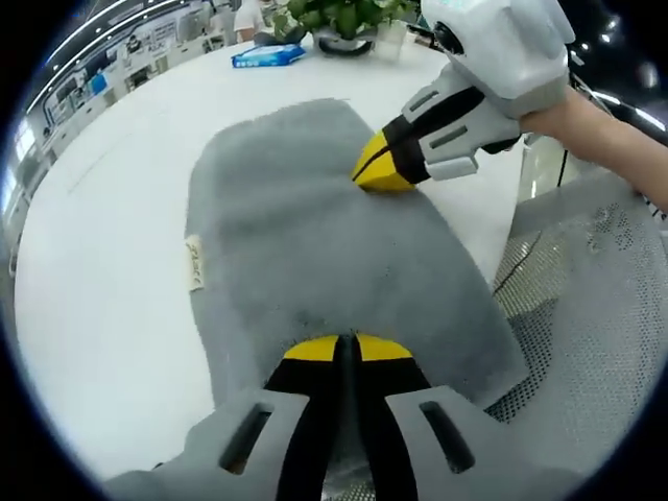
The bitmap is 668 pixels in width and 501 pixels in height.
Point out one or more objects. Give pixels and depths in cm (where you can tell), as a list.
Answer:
- small label (194, 263): 12.8 cm
- grey fluffy towel (313, 240): 14.5 cm
- potted plant (344, 16)
- blue packet (266, 53)
- white table (104, 262)

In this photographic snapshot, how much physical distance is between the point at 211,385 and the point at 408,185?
7.59 inches

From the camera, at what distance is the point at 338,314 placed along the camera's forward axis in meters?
0.12

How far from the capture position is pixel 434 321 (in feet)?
0.41

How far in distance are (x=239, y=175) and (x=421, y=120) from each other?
0.14 metres

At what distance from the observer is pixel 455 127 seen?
10.9cm

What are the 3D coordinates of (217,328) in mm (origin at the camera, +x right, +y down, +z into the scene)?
(-75, 51, 111)

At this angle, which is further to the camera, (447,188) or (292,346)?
(447,188)

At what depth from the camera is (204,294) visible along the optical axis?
4.73 inches

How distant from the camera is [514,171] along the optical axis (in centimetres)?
26.1

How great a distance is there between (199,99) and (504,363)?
0.54 metres

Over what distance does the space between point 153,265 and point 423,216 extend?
0.22 meters

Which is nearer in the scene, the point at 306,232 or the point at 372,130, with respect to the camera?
the point at 306,232

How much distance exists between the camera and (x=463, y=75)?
0.10 m

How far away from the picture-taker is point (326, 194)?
16.2cm

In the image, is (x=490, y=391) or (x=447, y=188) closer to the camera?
(x=490, y=391)

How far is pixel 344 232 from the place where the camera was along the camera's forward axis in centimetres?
15.0

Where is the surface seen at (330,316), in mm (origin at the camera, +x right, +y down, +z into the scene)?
(-7, 43, 124)
